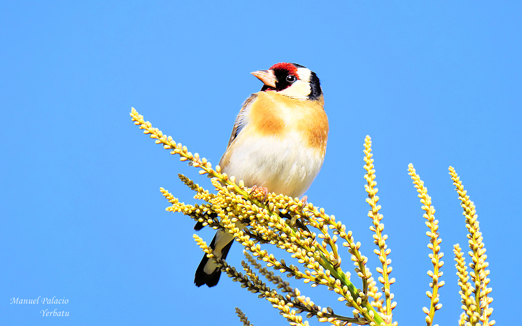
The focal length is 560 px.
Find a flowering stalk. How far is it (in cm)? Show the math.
Location: (378, 228)
Edges: (366, 137), (394, 323)
Apparent span = √((394 - 366)² + (323 - 137)²) = 188 px
True span ≈ 8.5 cm
Distance from the camera = focal length · true span / apparent span = 560 · 8.5 / 188 = 25.3 cm
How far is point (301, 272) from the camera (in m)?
0.26
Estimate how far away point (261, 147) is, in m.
0.38
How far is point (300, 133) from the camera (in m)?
0.38
